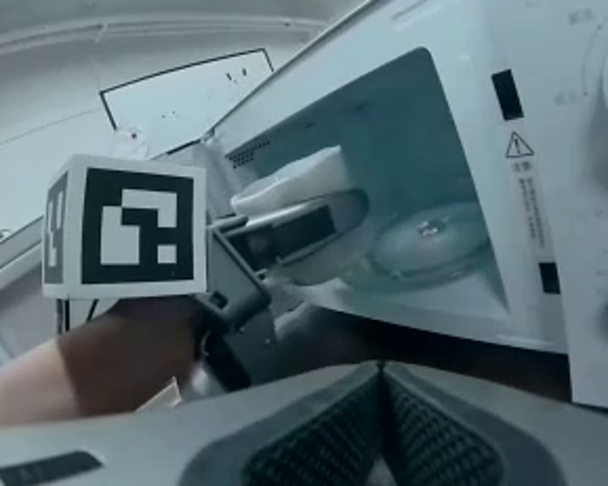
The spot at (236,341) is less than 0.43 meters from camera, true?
Yes.

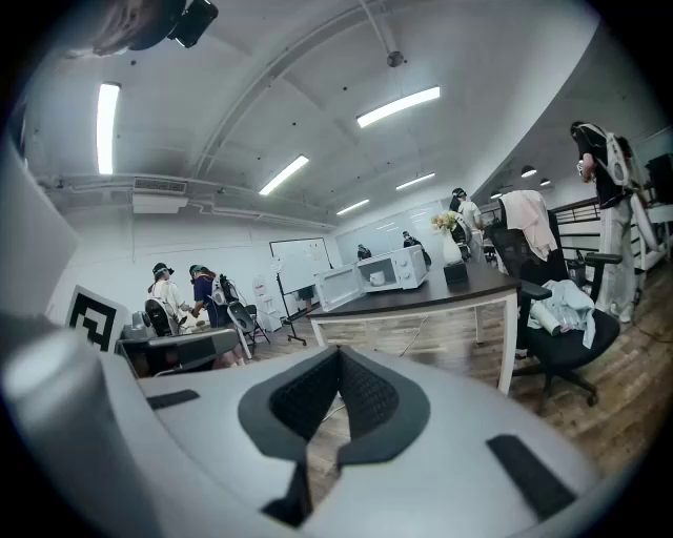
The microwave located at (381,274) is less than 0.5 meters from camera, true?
No.

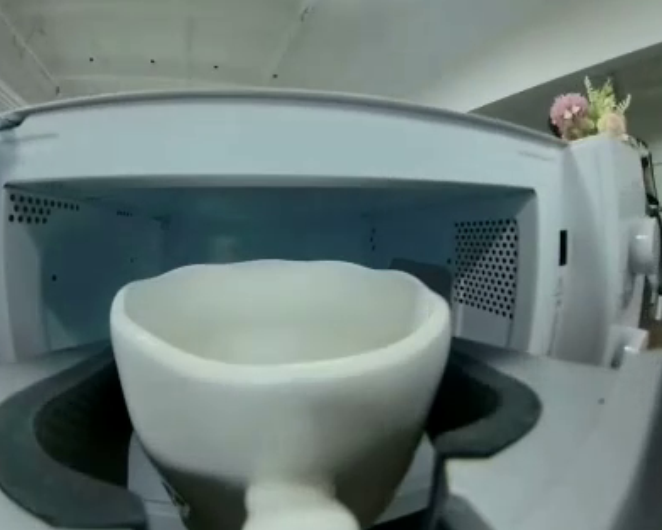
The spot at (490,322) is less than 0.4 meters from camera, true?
Yes.

